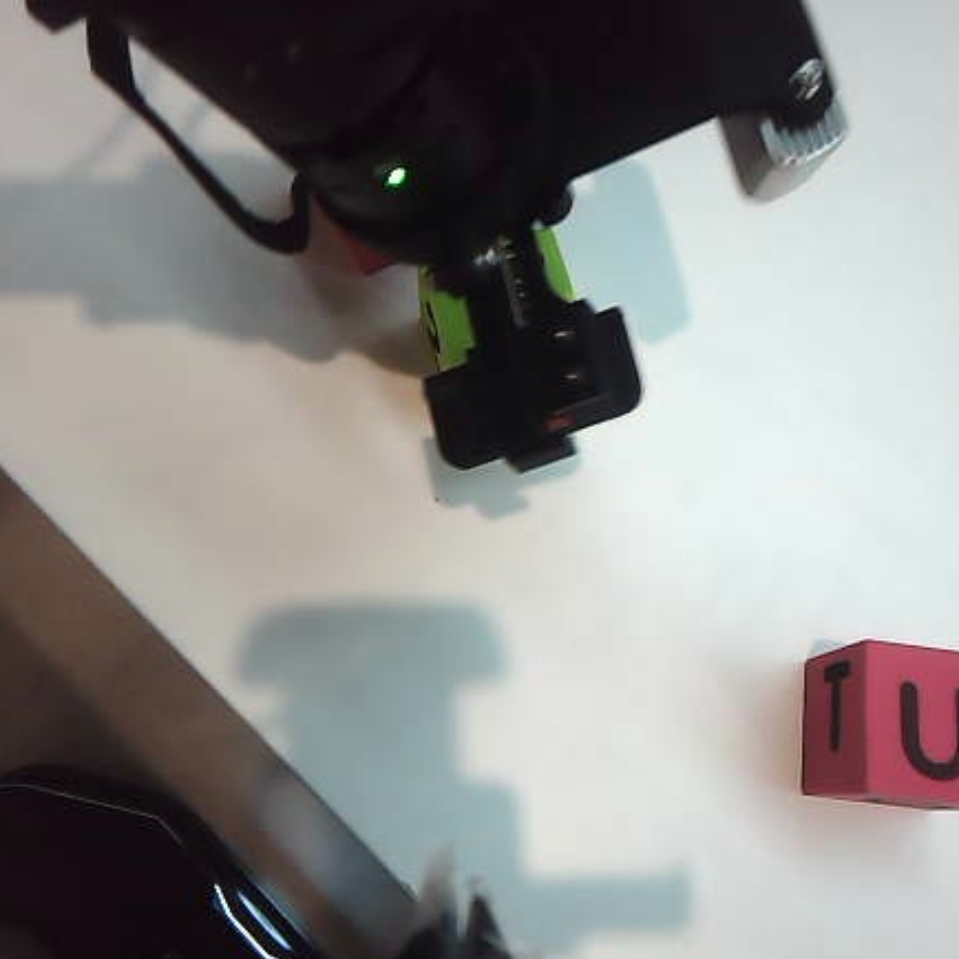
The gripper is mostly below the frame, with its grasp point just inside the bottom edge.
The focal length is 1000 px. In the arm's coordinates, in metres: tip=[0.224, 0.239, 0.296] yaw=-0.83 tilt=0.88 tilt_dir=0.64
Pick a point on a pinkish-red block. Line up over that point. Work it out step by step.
Pinkish-red block: at (902, 719)
Spot straight below the gripper: (440, 881)
Gap right in the picture ≈ 0.148 m
Gap up in the picture ≈ 0.055 m
Picture right, in the arm's axes = (cos(yaw), sin(yaw)) = (cos(-0.83), sin(-0.83)) = (0.675, -0.738)
Picture up, in the arm's axes = (-sin(yaw), cos(yaw)) = (0.738, 0.675)
Move = gap right × picture right + gap up × picture up = 0.148 × (0.675, -0.738) + 0.055 × (0.738, 0.675) = (0.140, -0.072) m
Target = tip + move = (0.224, 0.239) + (0.140, -0.072) = (0.364, 0.167) m
Length of the move = √(0.140² + (-0.072)²) = 0.157 m
Lined up already (within 0.02 m)? 0.157 ≥ 0.02, so no
